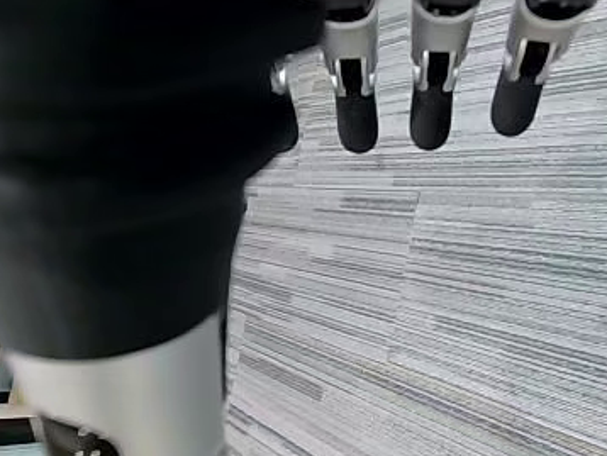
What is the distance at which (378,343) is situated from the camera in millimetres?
881

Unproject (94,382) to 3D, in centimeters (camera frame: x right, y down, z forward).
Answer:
(-2.1, 1.6, 5.4)

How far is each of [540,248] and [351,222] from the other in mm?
372

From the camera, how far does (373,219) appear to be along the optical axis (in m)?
0.947

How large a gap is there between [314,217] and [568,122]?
0.514 metres

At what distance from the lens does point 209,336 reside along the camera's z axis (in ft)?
0.207

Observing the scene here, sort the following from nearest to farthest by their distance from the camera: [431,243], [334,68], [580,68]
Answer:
[334,68] < [580,68] < [431,243]

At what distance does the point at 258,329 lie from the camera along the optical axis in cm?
115.6

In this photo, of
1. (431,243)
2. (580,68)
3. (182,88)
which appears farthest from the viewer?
(431,243)

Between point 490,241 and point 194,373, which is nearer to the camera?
point 194,373

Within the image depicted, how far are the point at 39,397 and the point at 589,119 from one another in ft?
2.493

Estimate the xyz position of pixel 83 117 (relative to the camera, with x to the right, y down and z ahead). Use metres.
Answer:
(-0.019, -0.009, 0.047)

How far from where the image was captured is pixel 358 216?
0.977 m

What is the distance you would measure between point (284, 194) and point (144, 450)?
44.09 inches

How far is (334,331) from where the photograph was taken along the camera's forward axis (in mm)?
969

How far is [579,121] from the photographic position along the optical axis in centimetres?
69.2

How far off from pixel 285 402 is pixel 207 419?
1023 mm

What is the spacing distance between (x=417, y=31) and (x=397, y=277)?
2.499ft

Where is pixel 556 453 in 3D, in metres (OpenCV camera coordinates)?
(0.311, 0.276, 0.625)

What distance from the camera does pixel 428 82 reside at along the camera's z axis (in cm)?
15.8

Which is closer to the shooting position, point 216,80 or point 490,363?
point 216,80

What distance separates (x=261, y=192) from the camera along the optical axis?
1243 mm

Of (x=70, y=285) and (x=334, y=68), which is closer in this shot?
(x=70, y=285)
